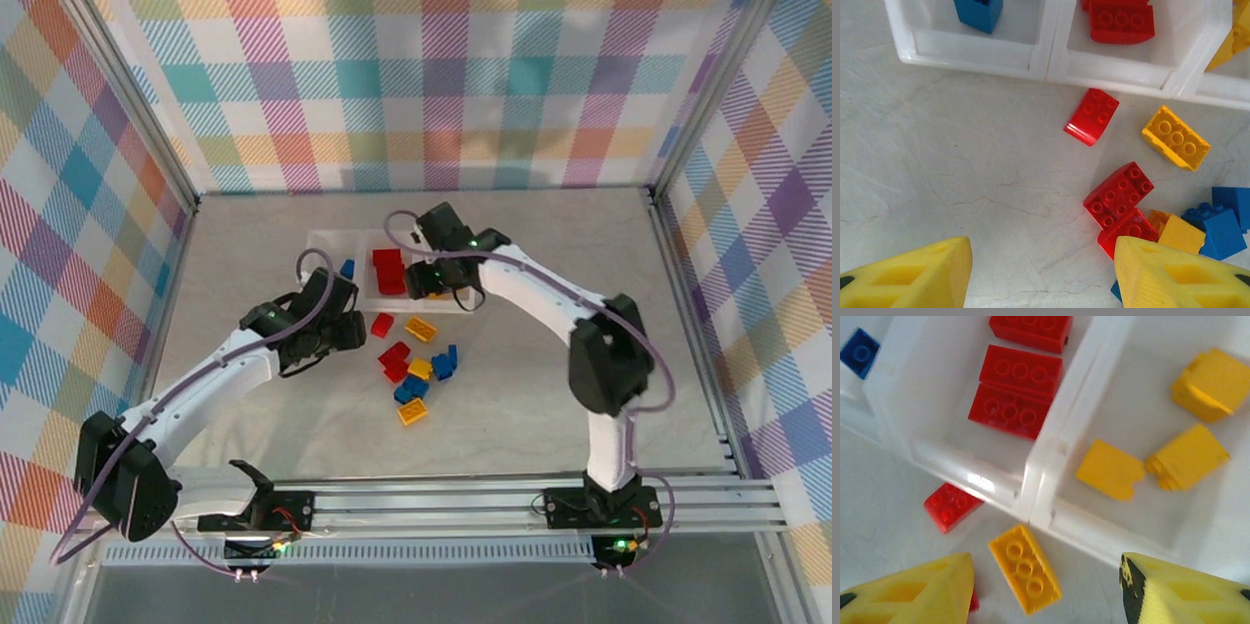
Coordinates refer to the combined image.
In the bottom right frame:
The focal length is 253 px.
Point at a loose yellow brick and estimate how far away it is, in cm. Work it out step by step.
Position in the image: (1026, 569)
Opposite edges: (1005, 532), (1047, 605)
Apparent size = √((1047 - 1005)² + (605 - 532)²) = 84 px
True size ≈ 6.4 cm
Depth = focal length × true size / apparent size = 253 × 6.4 / 84 = 19.3 cm
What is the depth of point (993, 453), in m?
0.226
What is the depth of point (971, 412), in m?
0.206
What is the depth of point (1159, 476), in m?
0.184
